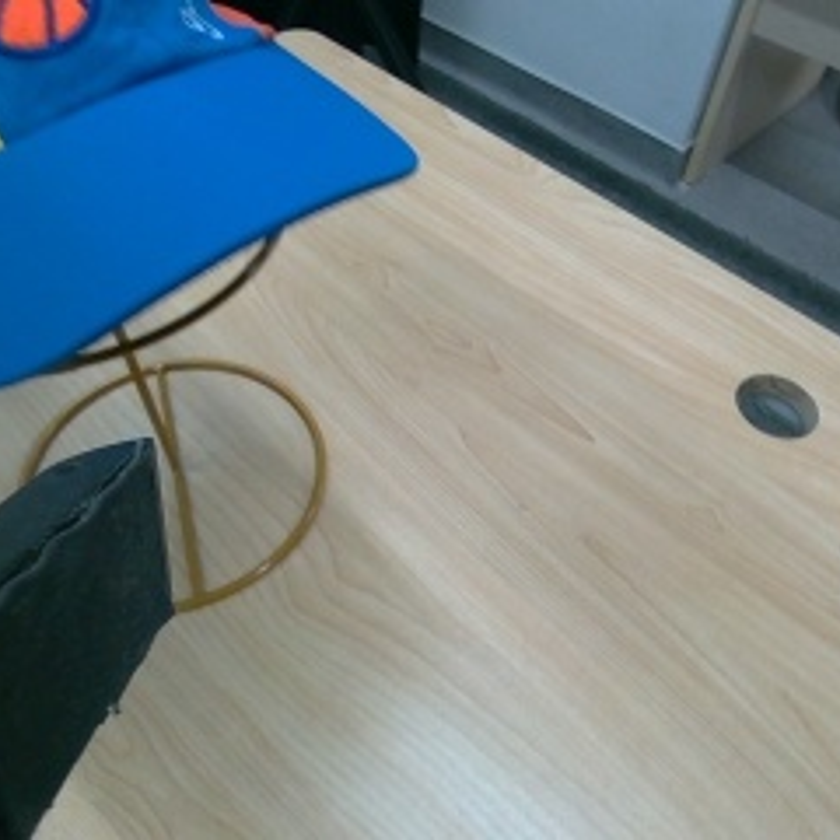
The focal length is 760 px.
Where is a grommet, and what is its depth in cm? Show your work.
Location: (775, 400)
Opposite edges: (748, 378), (805, 435)
Size in pixels = sqrt((805 - 748)^2 + (435 - 378)^2) = 81 px
Real size: about 4.7 cm
Depth = focal length * real size / size in pixels = 760 * 4.7 / 81 = 44.1 cm
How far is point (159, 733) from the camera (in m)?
0.33
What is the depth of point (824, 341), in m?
0.49
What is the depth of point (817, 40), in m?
1.28
